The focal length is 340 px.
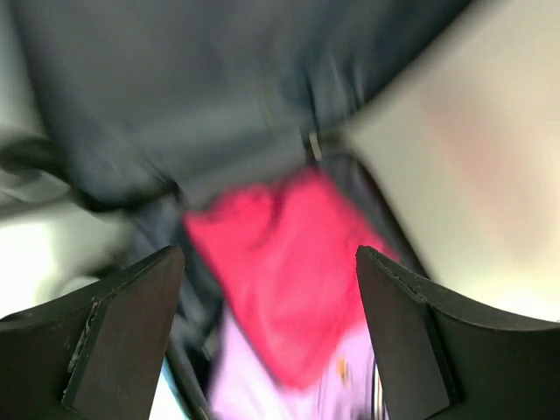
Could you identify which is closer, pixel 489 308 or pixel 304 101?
pixel 489 308

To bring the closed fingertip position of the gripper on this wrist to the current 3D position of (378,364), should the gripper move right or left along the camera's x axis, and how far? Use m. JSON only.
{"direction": "right", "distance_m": 0.039}

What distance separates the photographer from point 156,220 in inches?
15.94

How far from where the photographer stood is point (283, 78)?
45.1 cm

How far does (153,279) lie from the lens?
0.113 meters

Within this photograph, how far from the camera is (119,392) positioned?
0.297 ft

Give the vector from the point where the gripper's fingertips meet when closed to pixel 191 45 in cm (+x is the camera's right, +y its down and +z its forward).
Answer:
(-8.3, -18.0, 18.0)

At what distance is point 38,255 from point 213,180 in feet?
0.693

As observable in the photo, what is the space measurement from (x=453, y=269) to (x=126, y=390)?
64.0cm

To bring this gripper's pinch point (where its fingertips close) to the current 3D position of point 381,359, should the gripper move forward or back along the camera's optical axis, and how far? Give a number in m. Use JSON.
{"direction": "back", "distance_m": 0.038}

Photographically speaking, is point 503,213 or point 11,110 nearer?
point 11,110

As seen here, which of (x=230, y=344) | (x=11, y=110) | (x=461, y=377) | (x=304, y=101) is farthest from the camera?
(x=304, y=101)

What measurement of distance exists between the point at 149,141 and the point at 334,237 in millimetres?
279

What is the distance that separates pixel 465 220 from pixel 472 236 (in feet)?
0.098

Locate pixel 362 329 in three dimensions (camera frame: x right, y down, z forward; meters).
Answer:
(0.117, 0.167, 0.498)

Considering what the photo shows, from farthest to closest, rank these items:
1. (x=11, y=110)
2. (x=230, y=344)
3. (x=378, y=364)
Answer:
(x=230, y=344), (x=11, y=110), (x=378, y=364)

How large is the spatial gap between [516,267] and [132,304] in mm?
613

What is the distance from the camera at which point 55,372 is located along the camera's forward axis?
0.213 ft

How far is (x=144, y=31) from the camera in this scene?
0.952ft

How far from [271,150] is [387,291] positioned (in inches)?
15.49

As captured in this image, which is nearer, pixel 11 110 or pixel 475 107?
pixel 11 110

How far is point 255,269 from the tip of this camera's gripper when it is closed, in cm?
28.2

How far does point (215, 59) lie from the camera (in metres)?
0.364

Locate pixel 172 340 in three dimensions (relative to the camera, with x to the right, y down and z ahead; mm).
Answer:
(-125, 144, 389)

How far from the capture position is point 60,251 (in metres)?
0.389

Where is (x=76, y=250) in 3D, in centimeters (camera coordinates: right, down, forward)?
(-24.1, 4.2, 39.8)

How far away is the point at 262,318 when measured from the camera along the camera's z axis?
0.401m
